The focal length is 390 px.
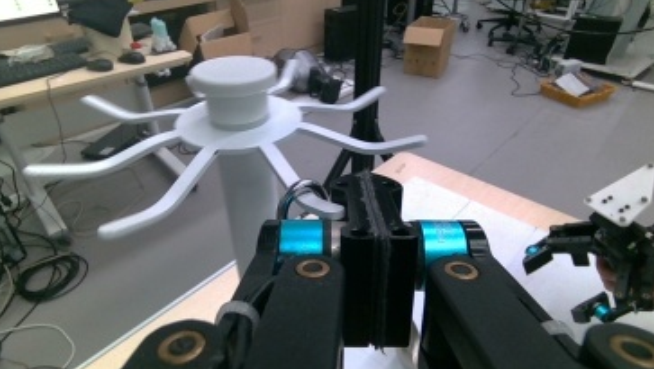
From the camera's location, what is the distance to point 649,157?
2.087 meters

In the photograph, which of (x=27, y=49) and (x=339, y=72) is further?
(x=339, y=72)

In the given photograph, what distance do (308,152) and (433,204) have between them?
146.2 centimetres

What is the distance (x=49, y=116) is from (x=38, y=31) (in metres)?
0.350

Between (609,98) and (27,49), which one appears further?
(609,98)

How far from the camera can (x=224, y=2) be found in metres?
2.632

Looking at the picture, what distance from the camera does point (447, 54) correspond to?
3153 mm

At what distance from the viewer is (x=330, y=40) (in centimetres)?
329.0

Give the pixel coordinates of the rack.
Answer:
(236, 114)

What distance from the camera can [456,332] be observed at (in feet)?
0.202

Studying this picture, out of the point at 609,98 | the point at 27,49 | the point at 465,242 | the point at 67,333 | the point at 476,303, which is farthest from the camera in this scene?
the point at 609,98

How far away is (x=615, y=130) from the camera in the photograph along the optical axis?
7.684 ft

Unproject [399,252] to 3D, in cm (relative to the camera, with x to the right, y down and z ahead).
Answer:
(1.5, 1.4, 8.1)

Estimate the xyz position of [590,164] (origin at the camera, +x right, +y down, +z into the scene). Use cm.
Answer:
(137.2, -10.3, 203.3)

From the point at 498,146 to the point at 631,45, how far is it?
244.8 cm

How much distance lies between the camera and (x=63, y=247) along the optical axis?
5.090 feet

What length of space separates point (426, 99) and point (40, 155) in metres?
2.382

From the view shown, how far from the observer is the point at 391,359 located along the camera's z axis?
49.6cm
